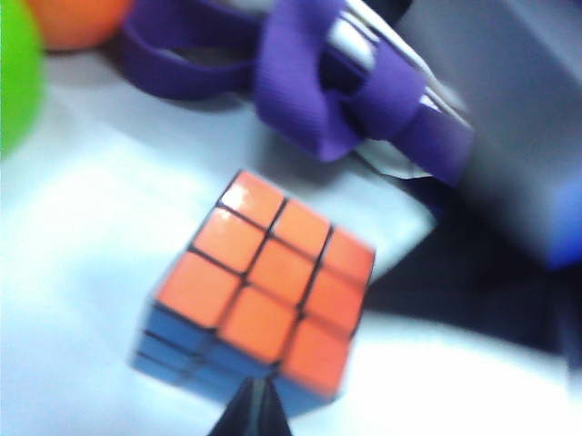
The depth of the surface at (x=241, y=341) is 109 mm.
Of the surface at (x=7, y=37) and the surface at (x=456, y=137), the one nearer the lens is the surface at (x=7, y=37).
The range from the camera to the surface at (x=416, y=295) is 152 mm.
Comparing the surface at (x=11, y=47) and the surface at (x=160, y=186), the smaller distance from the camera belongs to the surface at (x=11, y=47).
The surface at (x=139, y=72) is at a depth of 214 mm.
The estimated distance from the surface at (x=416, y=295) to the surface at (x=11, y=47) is 161 mm.
